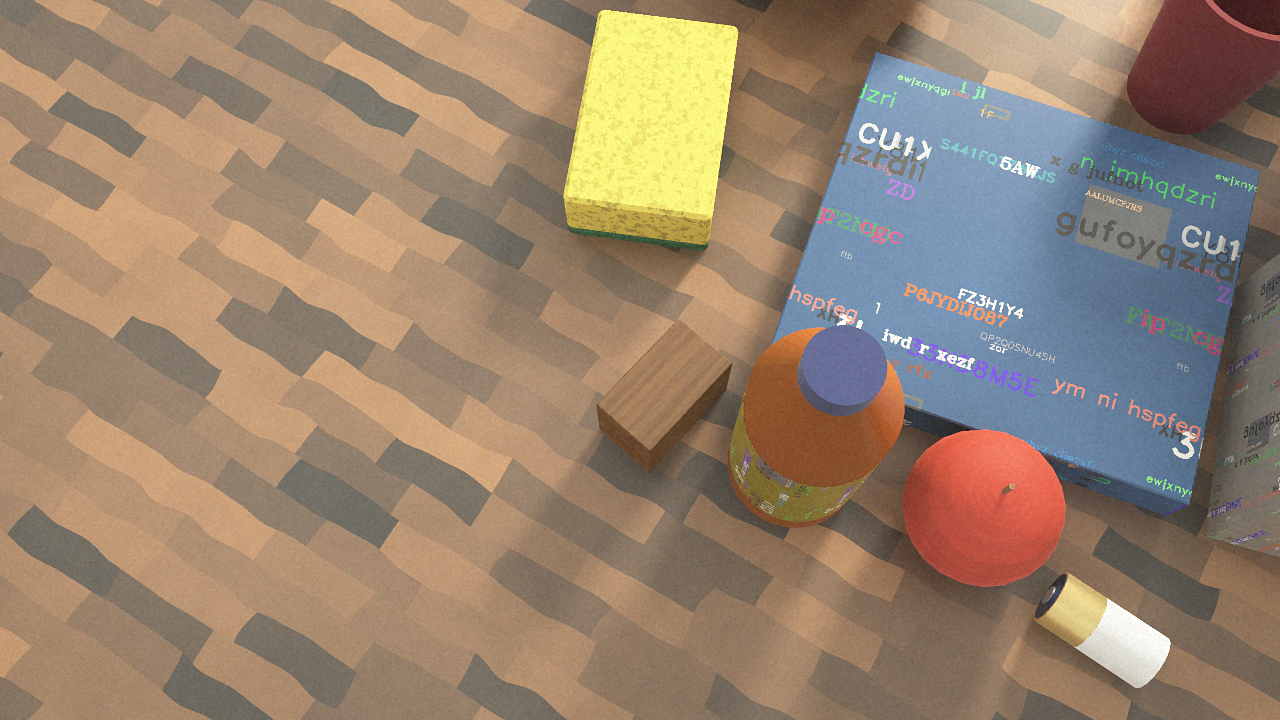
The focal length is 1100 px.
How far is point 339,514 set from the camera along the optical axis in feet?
1.69

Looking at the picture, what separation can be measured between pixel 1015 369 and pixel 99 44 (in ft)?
1.67

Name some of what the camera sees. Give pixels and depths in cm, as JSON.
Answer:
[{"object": "sponge", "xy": [651, 130], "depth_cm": 53.9}, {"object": "bottle", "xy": [813, 424], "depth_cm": 40.3}]

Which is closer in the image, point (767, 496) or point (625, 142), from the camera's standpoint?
point (767, 496)

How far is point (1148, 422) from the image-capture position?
0.50 meters

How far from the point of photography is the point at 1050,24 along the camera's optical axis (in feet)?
1.98

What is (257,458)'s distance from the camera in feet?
1.72

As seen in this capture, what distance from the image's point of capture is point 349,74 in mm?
593

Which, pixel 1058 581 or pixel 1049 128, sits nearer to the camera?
pixel 1058 581

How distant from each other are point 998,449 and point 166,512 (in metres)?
0.38

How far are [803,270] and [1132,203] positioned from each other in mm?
167

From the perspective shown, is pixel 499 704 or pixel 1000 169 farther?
pixel 1000 169

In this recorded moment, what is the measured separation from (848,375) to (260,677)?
0.30m

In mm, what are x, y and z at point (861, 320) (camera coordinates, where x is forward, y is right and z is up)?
(518, 104, 19)

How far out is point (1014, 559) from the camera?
1.491 feet

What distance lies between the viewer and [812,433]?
405 mm

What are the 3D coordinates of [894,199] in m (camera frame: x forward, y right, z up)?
(0.539, 0.125, 0.079)

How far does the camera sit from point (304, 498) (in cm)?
51.7
